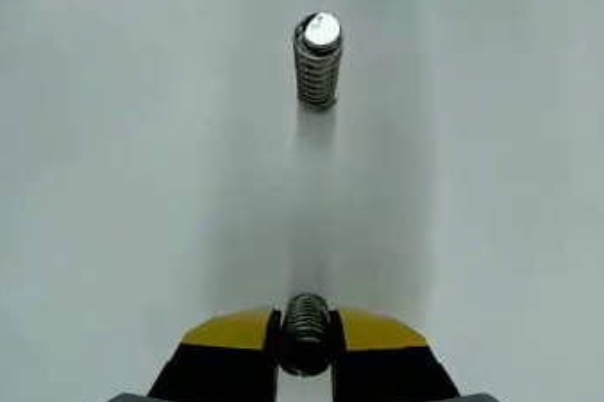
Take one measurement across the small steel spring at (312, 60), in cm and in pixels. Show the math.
Physical size: about 1.4 cm
Opposite edges: (295, 60), (340, 60)
Size in the image = 340 - 295 = 45 px
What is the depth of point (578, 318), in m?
0.135
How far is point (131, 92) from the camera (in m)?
0.166
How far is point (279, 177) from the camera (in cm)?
15.5
